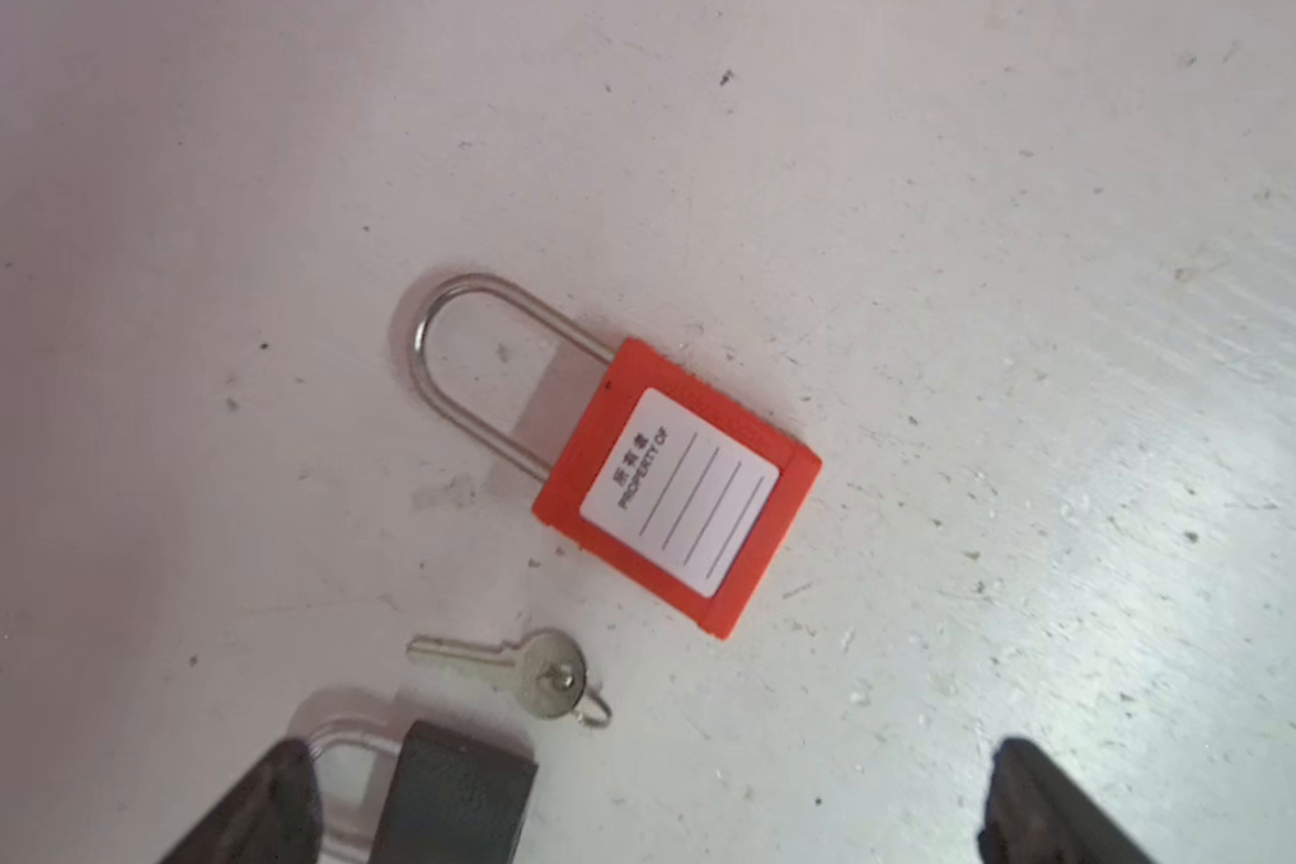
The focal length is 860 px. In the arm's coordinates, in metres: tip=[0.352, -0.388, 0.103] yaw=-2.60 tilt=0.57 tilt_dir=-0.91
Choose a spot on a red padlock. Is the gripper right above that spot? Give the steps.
Red padlock: at (681, 486)
Going straight down, the gripper lands at: (672, 607)
Offset right in the picture ≈ 0.003 m
Offset up in the picture ≈ 0.026 m
Picture right, in the arm's axes = (cos(yaw), sin(yaw)) = (cos(-2.60), sin(-2.60)) = (-0.857, -0.516)
Picture up, in the arm's axes = (-sin(yaw), cos(yaw)) = (0.516, -0.857)
Move = offset right * picture right + offset up * picture up = 0.003 * (-0.857, -0.516) + 0.026 * (0.516, -0.857) = (0.011, -0.024) m
New position = tip + move = (0.352, -0.388) + (0.011, -0.024) = (0.363, -0.412) m
Length of the move = sqrt(0.011^2 + (-0.024)^2) = 0.026 m
Lined up (within 0.02 m)? 0.026 >= 0.02, so no
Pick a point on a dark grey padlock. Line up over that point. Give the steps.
Dark grey padlock: at (435, 860)
Going straight down, the gripper lands at: (672, 607)
Offset right in the picture ≈ -0.048 m
Offset up in the picture ≈ -0.046 m
Picture right, in the arm's axes = (cos(yaw), sin(yaw)) = (cos(-2.60), sin(-2.60)) = (-0.857, -0.516)
Picture up, in the arm's axes = (-sin(yaw), cos(yaw)) = (0.516, -0.857)
Move = offset right * picture right + offset up * picture up = -0.048 * (-0.857, -0.516) + (-0.046) * (0.516, -0.857) = (0.017, 0.064) m
New position = tip + move = (0.352, -0.388) + (0.017, 0.064) = (0.369, -0.324) m
Length of the move = sqrt(0.017^2 + 0.064^2) = 0.066 m
Lined up to begin with (within 0.02 m)? 0.066 >= 0.02, so no
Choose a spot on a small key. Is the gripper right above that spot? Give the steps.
Small key: at (536, 665)
Going straight down, the gripper lands at: (672, 607)
Offset right in the picture ≈ -0.029 m
Offset up in the picture ≈ -0.012 m
Picture right, in the arm's axes = (cos(yaw), sin(yaw)) = (cos(-2.60), sin(-2.60)) = (-0.857, -0.516)
Picture up, in the arm's axes = (-sin(yaw), cos(yaw)) = (0.516, -0.857)
Move = offset right * picture right + offset up * picture up = -0.029 * (-0.857, -0.516) + (-0.012) * (0.516, -0.857) = (0.019, 0.025) m
New position = tip + move = (0.352, -0.388) + (0.019, 0.025) = (0.371, -0.363) m
Length of the move = sqrt(0.019^2 + 0.025^2) = 0.031 m
Lined up (within 0.02 m)? 0.031 >= 0.02, so no
